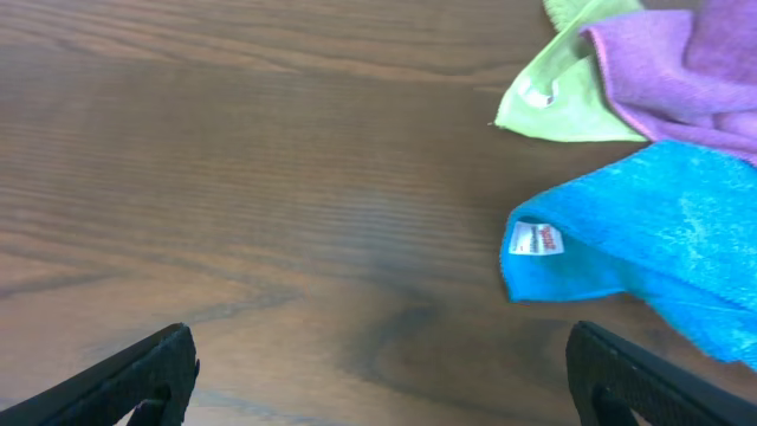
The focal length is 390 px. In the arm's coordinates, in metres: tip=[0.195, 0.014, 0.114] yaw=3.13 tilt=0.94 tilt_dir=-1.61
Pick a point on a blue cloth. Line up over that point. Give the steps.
Blue cloth: pixel (653, 218)
Spot straight below the gripper: (366, 392)
Offset right in the image ≈ 0.171 m
Offset up in the image ≈ 0.093 m
Image right, in the arm's axes = (cos(yaw), sin(yaw)) = (cos(3.13), sin(3.13)) = (-1.000, 0.012)
Image up, in the arm's axes = (-sin(yaw), cos(yaw)) = (-0.012, -1.000)
Move = offset right × image right + offset up × image up = 0.171 × (-1.000, 0.012) + 0.093 × (-0.012, -1.000) = (-0.172, -0.091) m
New position = tip + move = (0.195, 0.014) + (-0.172, -0.091) = (0.023, -0.077) m
Length of the move = √((-0.172)² + (-0.091)²) = 0.195 m
Lined up to begin with (within 0.02 m)? 0.195 ≥ 0.02, so no
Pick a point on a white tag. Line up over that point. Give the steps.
White tag: pixel (537, 238)
Spot straight below the gripper: (366, 392)
Offset right in the image ≈ 0.103 m
Offset up in the image ≈ 0.084 m
Image right, in the arm's axes = (cos(yaw), sin(yaw)) = (cos(3.13), sin(3.13)) = (-1.000, 0.012)
Image up, in the arm's axes = (-sin(yaw), cos(yaw)) = (-0.012, -1.000)
Move = offset right × image right + offset up × image up = 0.103 × (-1.000, 0.012) + 0.084 × (-0.012, -1.000) = (-0.104, -0.083) m
New position = tip + move = (0.195, 0.014) + (-0.104, -0.083) = (0.091, -0.069) m
Length of the move = √((-0.104)² + (-0.083)²) = 0.133 m
Lined up to begin with (within 0.02 m)? 0.133 ≥ 0.02, so no
